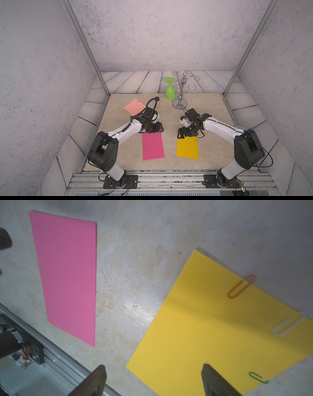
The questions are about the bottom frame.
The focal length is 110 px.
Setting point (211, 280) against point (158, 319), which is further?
point (158, 319)

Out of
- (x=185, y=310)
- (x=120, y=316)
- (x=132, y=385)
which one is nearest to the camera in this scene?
(x=185, y=310)

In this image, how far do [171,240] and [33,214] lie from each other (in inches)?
9.67

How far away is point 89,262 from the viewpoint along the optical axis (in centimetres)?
17.4

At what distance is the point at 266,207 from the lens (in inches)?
3.67

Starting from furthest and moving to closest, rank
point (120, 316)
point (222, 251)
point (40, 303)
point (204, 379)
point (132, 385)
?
1. point (40, 303)
2. point (132, 385)
3. point (120, 316)
4. point (222, 251)
5. point (204, 379)

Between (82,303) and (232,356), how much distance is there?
0.25 m

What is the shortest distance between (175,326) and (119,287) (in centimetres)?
9.9

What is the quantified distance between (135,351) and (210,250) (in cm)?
17.5

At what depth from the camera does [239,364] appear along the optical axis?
0.439ft

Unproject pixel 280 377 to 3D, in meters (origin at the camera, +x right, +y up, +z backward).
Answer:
(0.141, -0.076, -0.122)

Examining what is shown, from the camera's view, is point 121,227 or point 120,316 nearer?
point 121,227

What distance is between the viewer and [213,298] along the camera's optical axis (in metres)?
0.12

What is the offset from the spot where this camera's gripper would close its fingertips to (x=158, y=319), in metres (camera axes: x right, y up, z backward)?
(0.005, 0.030, -0.063)

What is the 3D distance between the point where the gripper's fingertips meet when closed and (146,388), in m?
0.15

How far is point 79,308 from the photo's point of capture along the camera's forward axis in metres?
0.21

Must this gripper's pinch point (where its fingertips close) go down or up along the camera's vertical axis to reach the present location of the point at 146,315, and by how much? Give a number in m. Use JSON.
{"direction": "up", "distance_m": 0.034}

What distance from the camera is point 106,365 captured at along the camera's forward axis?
0.23 meters

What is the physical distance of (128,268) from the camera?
154 mm

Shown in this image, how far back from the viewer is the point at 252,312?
115 mm

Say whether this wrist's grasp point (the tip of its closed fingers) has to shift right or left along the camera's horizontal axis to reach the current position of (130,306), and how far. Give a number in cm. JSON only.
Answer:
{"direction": "left", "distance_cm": 3.7}

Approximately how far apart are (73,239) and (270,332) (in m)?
0.28

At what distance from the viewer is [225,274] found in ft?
0.38

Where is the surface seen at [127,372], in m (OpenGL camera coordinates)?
(-0.052, -0.122, -0.212)

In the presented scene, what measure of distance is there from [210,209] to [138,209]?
7.8 centimetres

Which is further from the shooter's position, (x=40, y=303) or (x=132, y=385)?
(x=40, y=303)

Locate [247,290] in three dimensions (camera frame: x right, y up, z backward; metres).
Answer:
(0.096, 0.013, -0.112)
